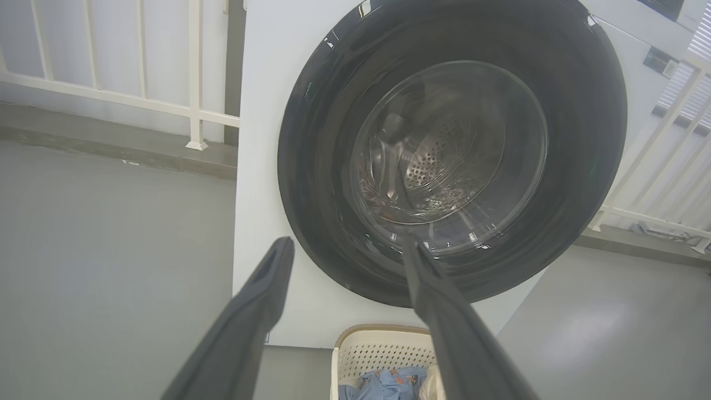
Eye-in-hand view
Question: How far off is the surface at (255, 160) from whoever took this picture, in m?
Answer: 0.371 m.

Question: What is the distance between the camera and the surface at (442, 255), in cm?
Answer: 48.4 cm.

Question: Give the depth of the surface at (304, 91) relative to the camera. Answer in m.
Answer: 0.308 m.

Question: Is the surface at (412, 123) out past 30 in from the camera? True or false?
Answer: False.

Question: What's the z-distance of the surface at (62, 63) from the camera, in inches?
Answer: 38.4 in.

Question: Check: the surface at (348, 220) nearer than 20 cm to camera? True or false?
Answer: False.

